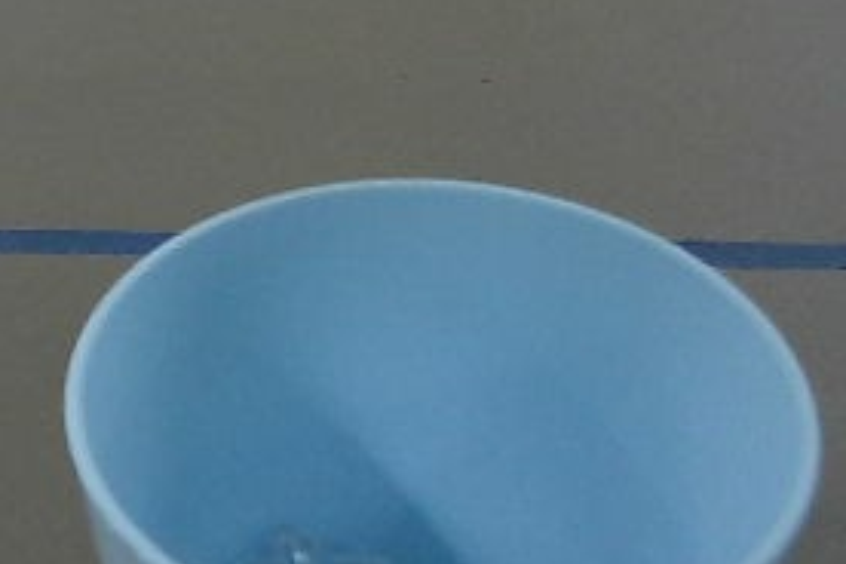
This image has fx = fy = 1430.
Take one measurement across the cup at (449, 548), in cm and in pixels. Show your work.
Real span ≈ 6.4 cm
Edges: (99, 548), (789, 548)
Span in the image = 789 - 99 = 690 px
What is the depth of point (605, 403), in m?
0.181
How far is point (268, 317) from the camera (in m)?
0.184
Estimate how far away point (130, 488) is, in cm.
16.7
